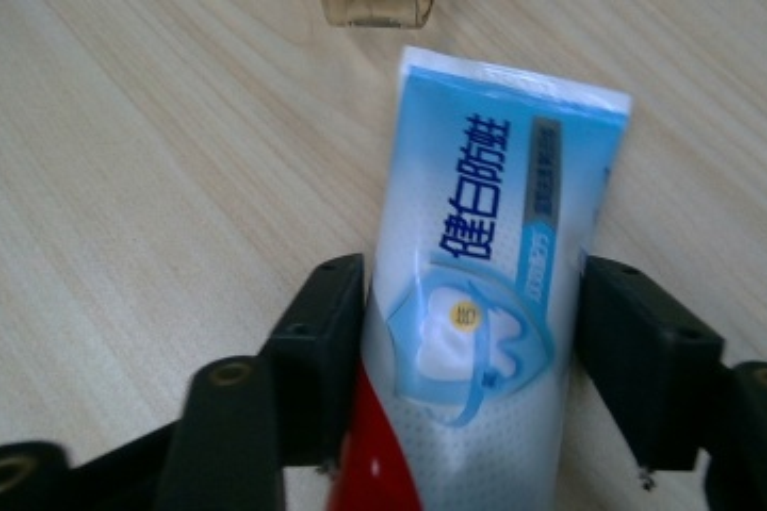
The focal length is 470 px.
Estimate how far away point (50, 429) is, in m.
0.10
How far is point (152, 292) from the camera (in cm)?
11.2
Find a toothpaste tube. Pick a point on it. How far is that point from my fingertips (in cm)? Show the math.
Where the fingertips would meet: pixel (464, 282), depth ~ 11.2 cm
Toothpaste tube: pixel (512, 133), depth ~ 10.9 cm
Ahead = object depth - fingertip depth = 10.9 - 11.2 = -0.3 cm
Right of the fingertips ~ 1.1 cm
Down from the fingertips ~ -3.5 cm
Distance = sqrt(ahead**2 + right**2 + down**2) = sqrt((-0.3)**2 + 1.1**2 + (-3.5)**2) = 3.7 cm
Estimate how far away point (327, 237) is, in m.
0.12
